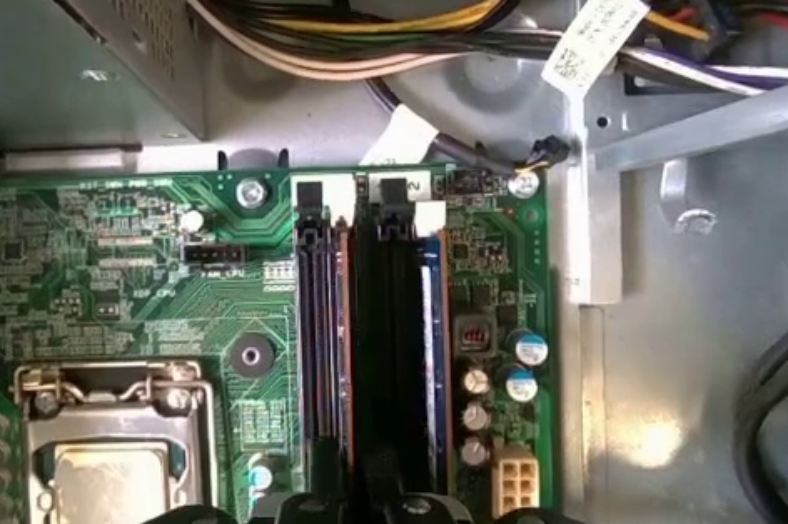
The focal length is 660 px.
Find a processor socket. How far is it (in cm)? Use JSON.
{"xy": [117, 434], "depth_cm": 17.4}
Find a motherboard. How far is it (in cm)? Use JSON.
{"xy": [17, 367], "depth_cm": 17.9}
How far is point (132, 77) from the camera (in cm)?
11.2
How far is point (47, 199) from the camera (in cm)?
17.8
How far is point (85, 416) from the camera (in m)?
0.175
